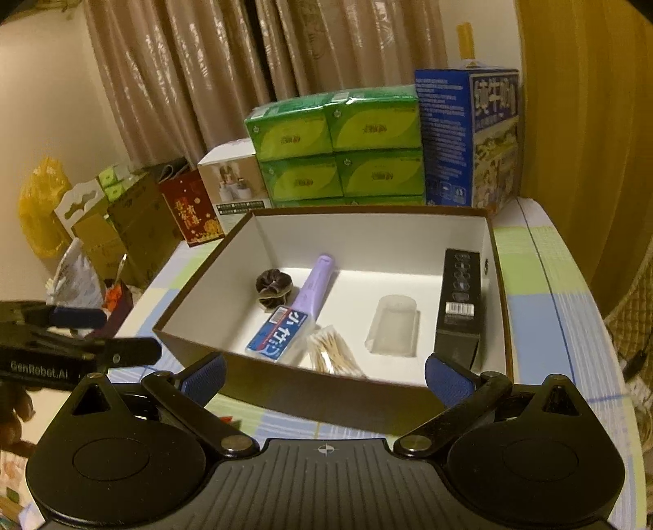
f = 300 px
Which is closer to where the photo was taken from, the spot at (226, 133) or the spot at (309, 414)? The spot at (309, 414).
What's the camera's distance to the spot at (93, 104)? About 1298 millimeters.
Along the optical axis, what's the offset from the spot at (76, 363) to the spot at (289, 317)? About 272 millimeters.
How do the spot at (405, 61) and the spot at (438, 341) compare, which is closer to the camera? The spot at (438, 341).
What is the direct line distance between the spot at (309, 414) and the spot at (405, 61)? About 1314 millimeters.
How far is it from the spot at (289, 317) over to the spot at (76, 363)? About 283 millimeters.
